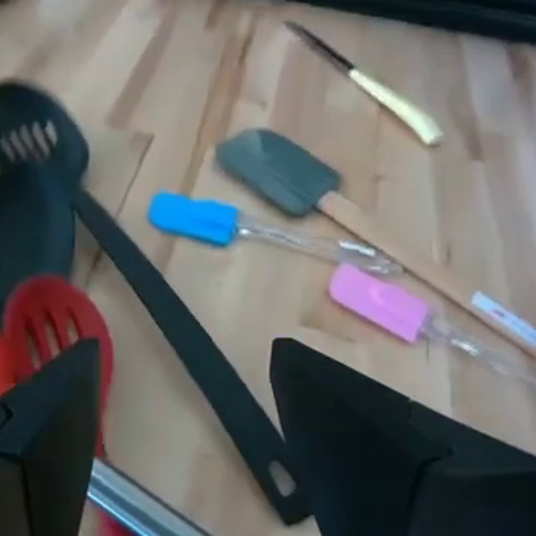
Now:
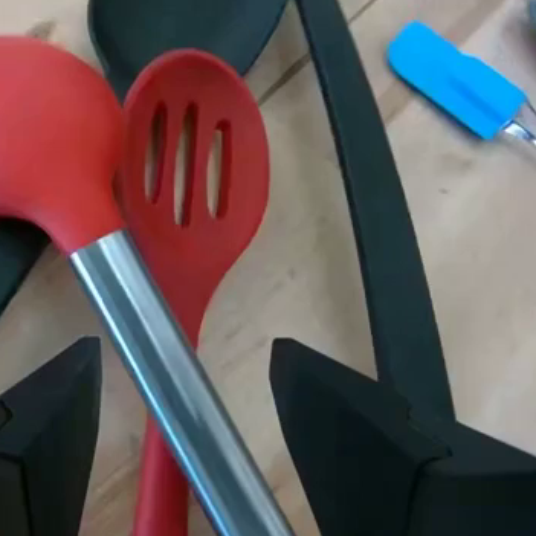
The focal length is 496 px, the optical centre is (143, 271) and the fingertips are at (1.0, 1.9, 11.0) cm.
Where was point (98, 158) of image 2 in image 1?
[1, 375]
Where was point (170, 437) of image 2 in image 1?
[119, 518]
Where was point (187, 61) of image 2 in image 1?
[32, 287]
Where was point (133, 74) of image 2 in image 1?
[0, 305]
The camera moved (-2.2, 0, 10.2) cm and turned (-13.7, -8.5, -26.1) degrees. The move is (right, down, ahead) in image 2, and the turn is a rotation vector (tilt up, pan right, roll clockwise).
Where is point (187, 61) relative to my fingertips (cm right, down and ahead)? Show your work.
Same point in image 1: (32, 287)
Lens distortion: small
Without the rotation = (32, 287) rotated by (13.7, 8.5, 26.1) degrees = (134, 137)
Parallax in y = 137 - 61 = 76 px
Pixels from centre = 137 - 271 = -134 px
Depth = (focal length × move down - pixels from centre × move ahead) / parallax = (496 × 0 - (-134) × 10.2) / 76 = (0 - (-1366.8)) / 76 = 1366.8 / 76 = 18.0 cm
Right of the camera = (x - centre x) × depth / focal length = (187 - 143) × 18.0 / 496 = 1.6 cm
Down from the camera = (y - centre y) × depth / focal length = (61 - 271) × 18.0 / 496 = -7.6 cm
From the fingertips = (right, down, depth) - fingertips = (1.6, -7.6, 18.0) - (1.0, 1.9, 11.0) = (0.6, -9.5, 7.0) cm
Between the fingers? no
